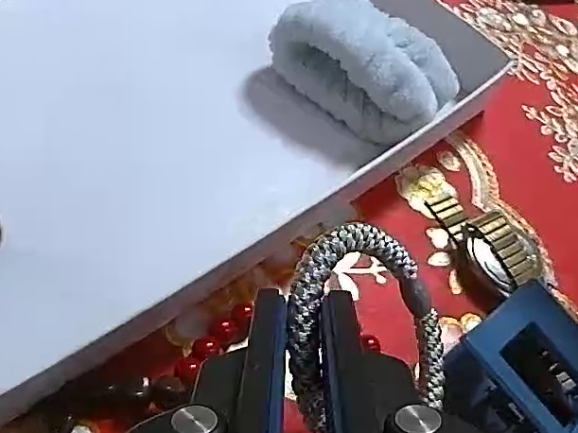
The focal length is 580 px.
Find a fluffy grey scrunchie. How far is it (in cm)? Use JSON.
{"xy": [360, 62], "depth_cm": 24.2}
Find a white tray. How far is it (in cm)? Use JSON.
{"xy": [108, 93], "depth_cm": 24.5}
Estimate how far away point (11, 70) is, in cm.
24.0
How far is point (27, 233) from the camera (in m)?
0.190
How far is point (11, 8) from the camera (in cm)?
26.9
